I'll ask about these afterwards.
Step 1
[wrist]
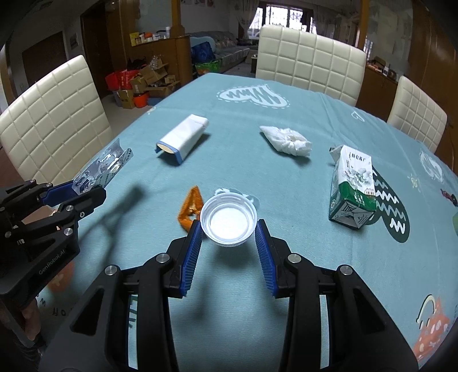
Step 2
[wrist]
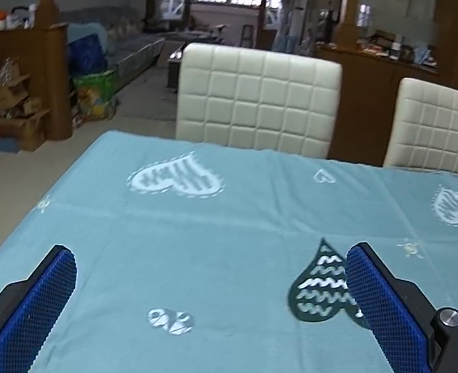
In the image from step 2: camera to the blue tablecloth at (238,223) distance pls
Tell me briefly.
Somewhere near 501 mm.
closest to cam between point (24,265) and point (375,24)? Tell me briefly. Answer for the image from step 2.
Point (24,265) is nearer the lens.
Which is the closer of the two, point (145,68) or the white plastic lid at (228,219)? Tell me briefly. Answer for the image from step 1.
Going with the white plastic lid at (228,219).
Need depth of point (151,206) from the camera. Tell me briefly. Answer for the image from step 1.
184 mm or so.
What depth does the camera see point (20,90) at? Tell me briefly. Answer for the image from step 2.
The camera is 1946 mm from point (20,90).
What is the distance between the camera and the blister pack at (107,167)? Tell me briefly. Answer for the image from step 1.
The camera is 144 mm from the blister pack at (107,167).
